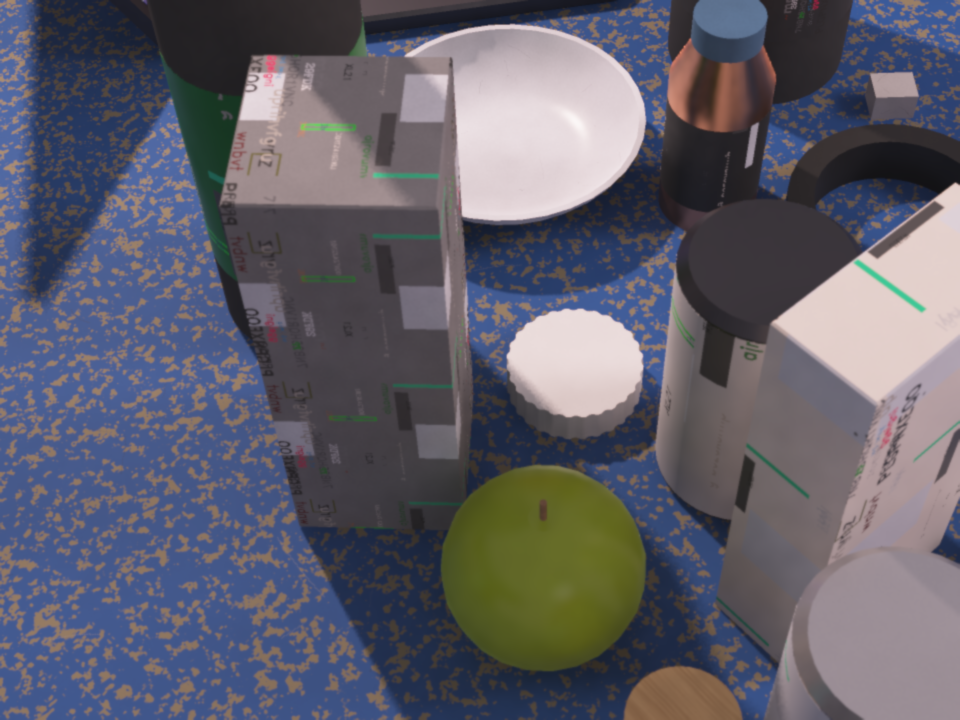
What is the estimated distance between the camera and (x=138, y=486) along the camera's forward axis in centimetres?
60.5

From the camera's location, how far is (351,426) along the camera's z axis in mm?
532

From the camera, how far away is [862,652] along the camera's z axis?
418 mm

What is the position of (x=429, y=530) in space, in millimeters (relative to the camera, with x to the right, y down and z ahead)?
(-20, 68, 588)

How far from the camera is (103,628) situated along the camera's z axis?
1.858ft

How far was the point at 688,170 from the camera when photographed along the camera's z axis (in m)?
0.651

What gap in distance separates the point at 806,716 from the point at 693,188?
0.294 metres

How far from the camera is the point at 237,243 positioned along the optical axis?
1.495 feet

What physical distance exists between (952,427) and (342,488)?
22.5 centimetres

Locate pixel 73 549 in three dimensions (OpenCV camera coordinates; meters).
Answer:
(-0.162, 0.075, 0.588)

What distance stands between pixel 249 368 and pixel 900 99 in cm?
33.6

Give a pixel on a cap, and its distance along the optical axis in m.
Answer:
[574, 373], 0.613 m

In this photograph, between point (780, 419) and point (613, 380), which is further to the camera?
point (613, 380)

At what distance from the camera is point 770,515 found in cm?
49.1

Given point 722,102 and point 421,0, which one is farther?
point 421,0

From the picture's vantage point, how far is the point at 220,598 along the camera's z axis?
1.879ft

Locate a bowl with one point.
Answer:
(537, 120)

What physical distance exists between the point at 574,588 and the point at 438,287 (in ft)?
0.379

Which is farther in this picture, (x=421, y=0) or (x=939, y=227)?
(x=421, y=0)
